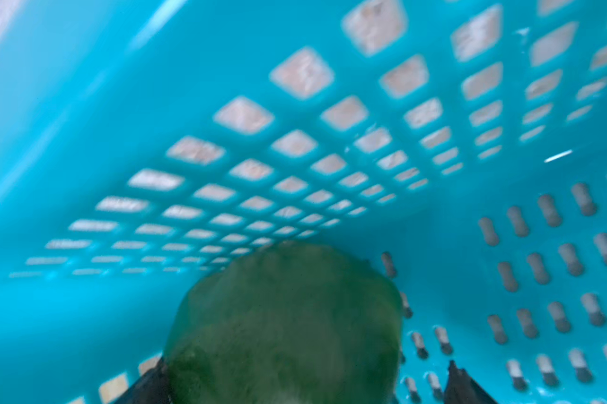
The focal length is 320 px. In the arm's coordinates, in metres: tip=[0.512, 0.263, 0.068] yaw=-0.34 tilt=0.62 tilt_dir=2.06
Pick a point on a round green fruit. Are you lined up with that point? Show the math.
Round green fruit: pixel (284, 352)
Spot straight below the gripper: (311, 376)
Error right in the picture ~ -0.005 m
Error up in the picture ~ 0.010 m
Picture right, in the arm's axes = (cos(yaw), sin(yaw)) = (cos(-0.34), sin(-0.34)) = (0.943, -0.333)
Picture up, in the arm's axes = (-sin(yaw), cos(yaw)) = (0.333, 0.943)
Move = error right * picture right + error up * picture up = -0.005 * (0.943, -0.333) + 0.010 * (0.333, 0.943) = (-0.001, 0.011) m
Goal = tip + move = (0.512, 0.263) + (-0.001, 0.011) = (0.511, 0.274) m
Length of the move = sqrt((-0.001)**2 + 0.011**2) = 0.011 m
Lined up (within 0.02 m)? 0.011 < 0.02, so yes
